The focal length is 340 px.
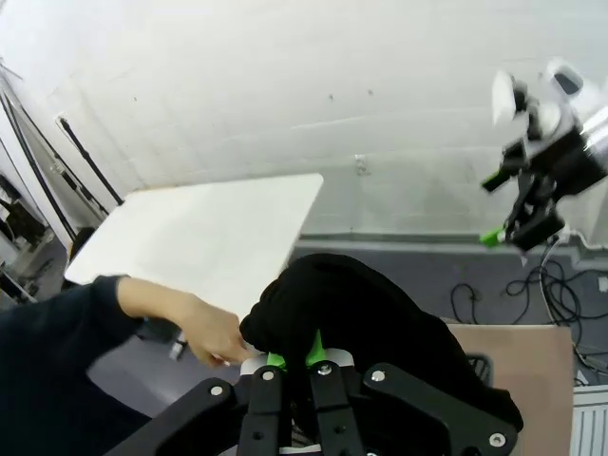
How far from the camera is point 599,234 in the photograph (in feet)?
3.940

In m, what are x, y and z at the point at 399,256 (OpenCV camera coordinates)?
(0.539, 0.138, 1.872)

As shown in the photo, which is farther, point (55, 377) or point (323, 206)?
point (323, 206)

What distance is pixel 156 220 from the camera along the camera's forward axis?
1323mm

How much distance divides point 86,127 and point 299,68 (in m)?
1.804

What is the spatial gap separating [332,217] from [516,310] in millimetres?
1126

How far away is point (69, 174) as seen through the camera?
1.903 metres

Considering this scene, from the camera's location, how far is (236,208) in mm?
1164

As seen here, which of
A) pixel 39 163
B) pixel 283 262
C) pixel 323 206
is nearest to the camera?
pixel 283 262

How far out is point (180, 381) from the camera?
69.10 inches

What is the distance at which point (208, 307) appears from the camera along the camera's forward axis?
1.598 ft

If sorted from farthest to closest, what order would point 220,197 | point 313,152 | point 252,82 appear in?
1. point 313,152
2. point 252,82
3. point 220,197

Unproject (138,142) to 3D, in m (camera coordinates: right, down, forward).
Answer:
(-1.109, -0.600, 2.075)

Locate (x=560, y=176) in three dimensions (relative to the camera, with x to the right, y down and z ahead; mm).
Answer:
(247, -53, 261)

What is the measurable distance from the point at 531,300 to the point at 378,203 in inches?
36.85

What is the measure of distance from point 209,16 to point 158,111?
2.427 ft

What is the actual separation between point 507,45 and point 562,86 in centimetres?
100.9

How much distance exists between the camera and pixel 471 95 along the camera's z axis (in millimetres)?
1155

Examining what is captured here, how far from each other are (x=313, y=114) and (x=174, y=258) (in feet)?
2.893

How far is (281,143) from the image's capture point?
5.569 ft

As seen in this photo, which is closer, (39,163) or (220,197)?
(220,197)

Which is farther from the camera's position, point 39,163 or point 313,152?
point 39,163

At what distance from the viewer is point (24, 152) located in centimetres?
232.7
